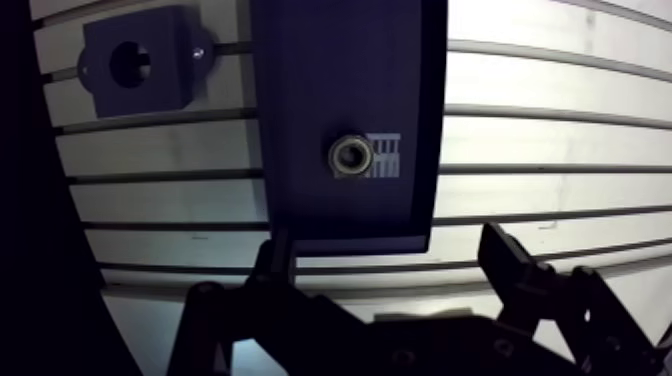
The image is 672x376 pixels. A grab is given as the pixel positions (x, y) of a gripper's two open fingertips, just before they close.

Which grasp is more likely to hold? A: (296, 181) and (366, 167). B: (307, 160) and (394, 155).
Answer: B

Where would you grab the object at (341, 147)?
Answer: [[315, 162], [386, 148]]

